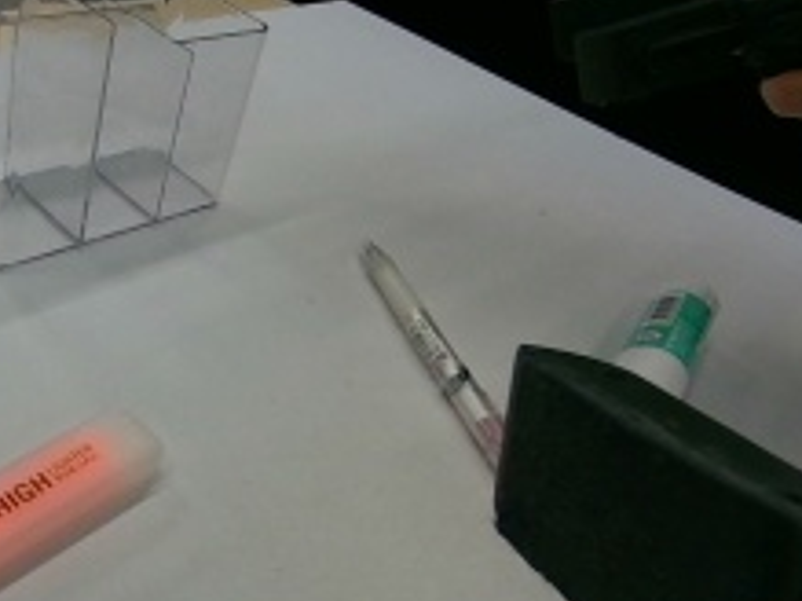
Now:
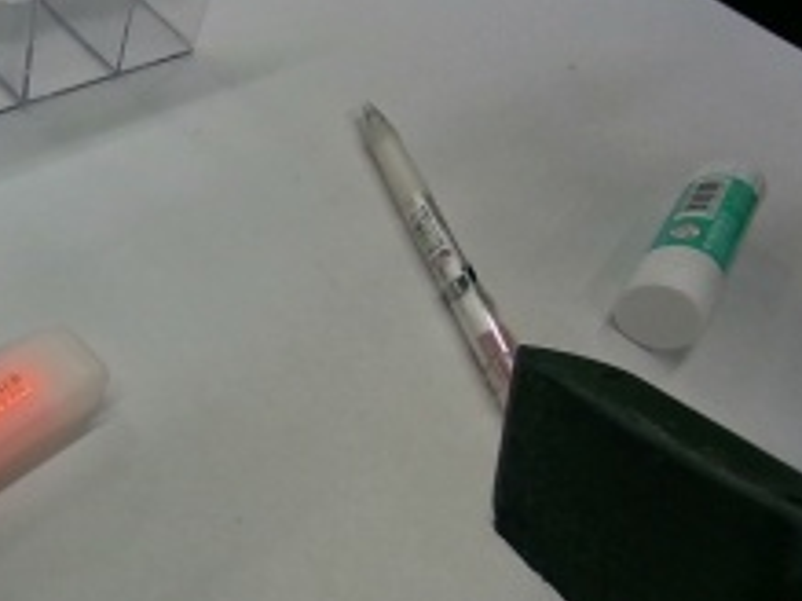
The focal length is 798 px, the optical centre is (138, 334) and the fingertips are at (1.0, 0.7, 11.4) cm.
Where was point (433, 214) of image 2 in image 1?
[429, 325]
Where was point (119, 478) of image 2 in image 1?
[172, 535]
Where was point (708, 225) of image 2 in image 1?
[668, 330]
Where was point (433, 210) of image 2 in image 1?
[429, 322]
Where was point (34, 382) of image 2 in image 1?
[102, 452]
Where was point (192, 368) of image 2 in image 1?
[231, 448]
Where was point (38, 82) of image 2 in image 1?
[92, 228]
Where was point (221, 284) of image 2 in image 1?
[252, 382]
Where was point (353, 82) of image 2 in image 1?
[354, 226]
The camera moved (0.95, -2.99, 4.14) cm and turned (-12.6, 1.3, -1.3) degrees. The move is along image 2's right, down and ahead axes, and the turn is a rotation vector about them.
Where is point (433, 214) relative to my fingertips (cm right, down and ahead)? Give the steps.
In image 1: (429, 325)
Lens distortion: small
Corrected for the turn = (429, 325) rotated by (12.6, -1.3, 1.3) degrees = (418, 154)
Disparity in y = 154 - 214 = -60 px
Pixels from centre = 154 - 334 = -180 px
Depth = (focal length * move down - pixels from centre * move ahead) / disparity = (798 * (-2.99) - (-180) * 4.14) / (-60) = (-2386.02 - (-745.2)) / (-60) = -1640.82 / (-60) = 27.3 cm
Right of the camera = (x - centre x) * depth / focal length = (433 - 138) * 27.3 / 798 = 10.1 cm
Down from the camera = (y - centre y) * depth / focal length = (214 - 334) * 27.3 / 798 = -4.1 cm
Offset = (right, down, depth) - fingertips = (10.1, -4.1, 27.3) - (1.0, 0.7, 11.4) = (9.1, -4.8, 15.9) cm
Is that point where the fingertips would close? no
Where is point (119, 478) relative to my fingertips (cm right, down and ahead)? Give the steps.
In image 1: (172, 535)
Lens distortion: small
Corrected for the turn = (172, 535) rotated by (12.6, -1.3, 1.3) degrees = (151, 356)
Disparity in y = 356 - 478 = -122 px
Pixels from centre = 356 - 334 = 22 px
Depth = (focal length * move down - pixels from centre * move ahead) / disparity = (798 * (-2.99) - 22 * 4.14) / (-122) = (-2386.02 - 91.08) / (-122) = -2477.1 / (-122) = 20.3 cm
Right of the camera = (x - centre x) * depth / focal length = (119 - 138) * 20.3 / 798 = -0.5 cm
Down from the camera = (y - centre y) * depth / focal length = (478 - 334) * 20.3 / 798 = 3.7 cm
Offset = (right, down, depth) - fingertips = (-0.5, 3.7, 20.3) - (1.0, 0.7, 11.4) = (-1.5, 3.0, 8.9) cm
Is that point where the fingertips would close? no
